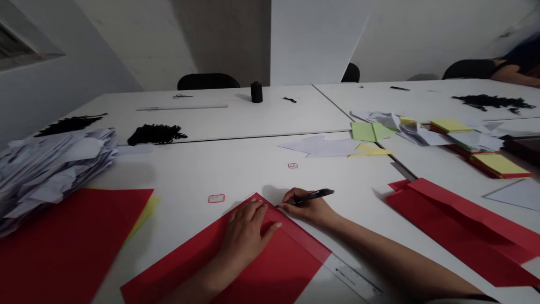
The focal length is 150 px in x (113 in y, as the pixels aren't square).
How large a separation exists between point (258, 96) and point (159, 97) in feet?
1.751

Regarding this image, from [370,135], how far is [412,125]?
0.502 ft

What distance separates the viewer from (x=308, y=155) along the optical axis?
0.475 meters

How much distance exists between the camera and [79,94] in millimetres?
1185

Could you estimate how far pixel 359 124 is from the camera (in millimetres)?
590

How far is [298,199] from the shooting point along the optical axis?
0.950ft

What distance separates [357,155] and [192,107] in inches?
29.14

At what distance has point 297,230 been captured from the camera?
0.973 ft

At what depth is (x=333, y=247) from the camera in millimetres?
273

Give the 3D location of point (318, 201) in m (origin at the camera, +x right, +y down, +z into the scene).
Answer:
(0.095, 0.128, 0.285)

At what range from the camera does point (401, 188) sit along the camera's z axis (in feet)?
1.243

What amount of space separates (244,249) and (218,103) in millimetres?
746

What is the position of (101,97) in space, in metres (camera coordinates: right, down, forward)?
(-0.943, -0.405, 0.834)

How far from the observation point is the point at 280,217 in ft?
1.038

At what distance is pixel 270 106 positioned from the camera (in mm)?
722

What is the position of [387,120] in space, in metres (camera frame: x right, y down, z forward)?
(0.454, -0.159, 0.587)

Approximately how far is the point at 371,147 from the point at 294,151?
26.8 cm

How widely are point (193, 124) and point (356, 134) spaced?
2.044 feet
